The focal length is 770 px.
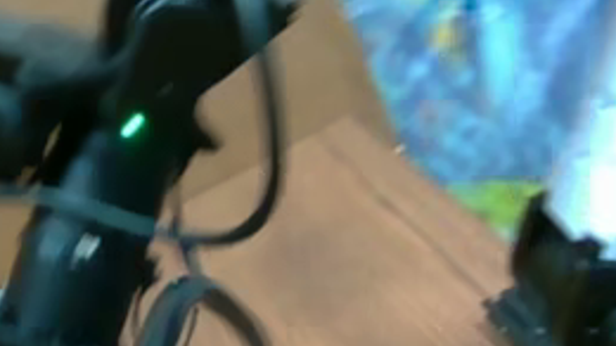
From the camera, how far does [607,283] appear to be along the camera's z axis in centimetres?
38.7

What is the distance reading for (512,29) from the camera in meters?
1.02

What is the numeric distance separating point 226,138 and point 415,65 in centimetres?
25.0

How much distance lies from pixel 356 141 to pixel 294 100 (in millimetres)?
90

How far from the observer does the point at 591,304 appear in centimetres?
39.2

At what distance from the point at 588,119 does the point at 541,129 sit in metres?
0.72

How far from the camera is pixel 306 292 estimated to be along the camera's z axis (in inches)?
28.38

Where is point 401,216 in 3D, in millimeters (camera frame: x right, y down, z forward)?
(84, 43, 765)

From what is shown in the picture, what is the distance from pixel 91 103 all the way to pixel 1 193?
2.26 inches

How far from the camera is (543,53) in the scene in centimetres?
104.6

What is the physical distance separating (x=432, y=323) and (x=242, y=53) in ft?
1.29

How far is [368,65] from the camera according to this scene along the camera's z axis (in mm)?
970

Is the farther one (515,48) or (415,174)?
(515,48)

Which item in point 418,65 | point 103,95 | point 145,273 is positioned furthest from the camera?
point 418,65

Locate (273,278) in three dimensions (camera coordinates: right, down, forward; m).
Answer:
(-0.035, 0.103, 0.755)

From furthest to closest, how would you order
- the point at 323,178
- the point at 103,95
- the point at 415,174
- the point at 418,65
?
the point at 418,65 > the point at 323,178 > the point at 415,174 > the point at 103,95

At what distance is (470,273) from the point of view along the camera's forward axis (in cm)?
66.8

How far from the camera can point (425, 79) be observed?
1.01 metres

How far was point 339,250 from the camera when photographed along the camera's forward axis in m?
0.76

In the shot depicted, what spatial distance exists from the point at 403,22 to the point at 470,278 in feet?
1.31

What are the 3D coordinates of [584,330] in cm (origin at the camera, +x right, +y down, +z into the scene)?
(12.9, 7.6, 40.0)

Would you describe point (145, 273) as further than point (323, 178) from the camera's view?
No
